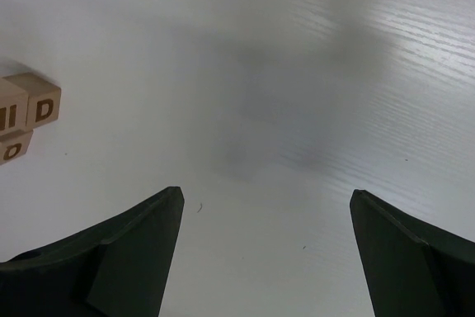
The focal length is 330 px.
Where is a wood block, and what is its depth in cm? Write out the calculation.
Pixel: (44, 93)
Endpoints: (28, 72), (47, 122)
Size in the image = √((47 − 28)² + (122 − 72)²) = 53 px
Physical size ≈ 4.0 cm
Depth = focal length × physical size / size in the image = 330 × 4.0 / 53 = 24.9 cm
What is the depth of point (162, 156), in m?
0.256
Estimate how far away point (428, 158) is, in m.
0.211
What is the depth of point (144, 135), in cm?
25.2
